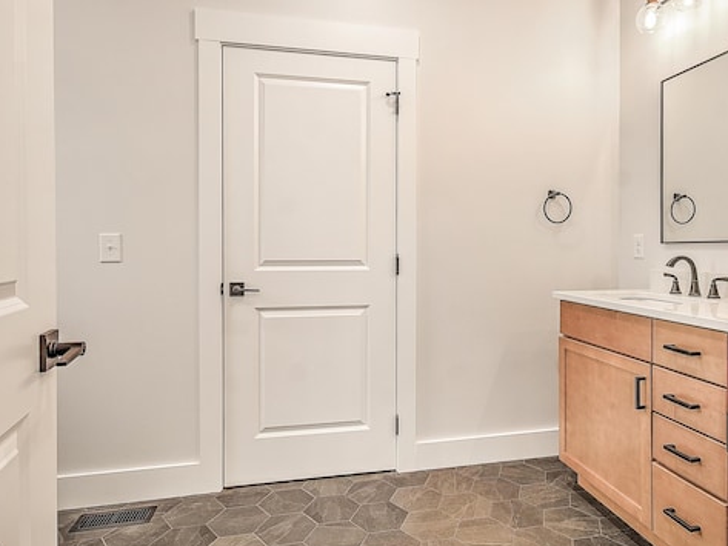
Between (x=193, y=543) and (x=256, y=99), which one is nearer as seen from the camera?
(x=193, y=543)

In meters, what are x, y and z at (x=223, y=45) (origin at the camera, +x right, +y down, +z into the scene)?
(-0.64, -1.06, 2.42)

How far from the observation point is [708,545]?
1.49 m

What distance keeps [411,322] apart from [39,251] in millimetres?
1880

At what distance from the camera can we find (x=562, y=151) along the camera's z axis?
8.87ft

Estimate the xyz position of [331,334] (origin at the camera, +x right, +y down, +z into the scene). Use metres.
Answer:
(-0.15, 0.30, 2.57)

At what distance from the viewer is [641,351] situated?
180 cm

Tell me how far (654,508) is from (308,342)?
1.60m

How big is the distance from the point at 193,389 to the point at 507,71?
2.24 meters

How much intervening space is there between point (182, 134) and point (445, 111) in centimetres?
128

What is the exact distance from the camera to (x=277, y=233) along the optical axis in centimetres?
251

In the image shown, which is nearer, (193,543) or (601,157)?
(193,543)

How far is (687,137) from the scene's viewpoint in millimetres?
2235

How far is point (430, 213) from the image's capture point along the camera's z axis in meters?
2.61

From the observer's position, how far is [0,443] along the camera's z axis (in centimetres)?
77

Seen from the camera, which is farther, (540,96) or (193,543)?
(540,96)

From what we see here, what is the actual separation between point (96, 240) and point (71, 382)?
63 centimetres

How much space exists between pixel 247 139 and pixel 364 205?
24.9 inches

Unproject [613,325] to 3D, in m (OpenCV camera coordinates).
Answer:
(0.99, 0.21, 1.95)

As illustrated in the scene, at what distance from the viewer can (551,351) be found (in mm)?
2753

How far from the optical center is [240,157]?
2458 millimetres
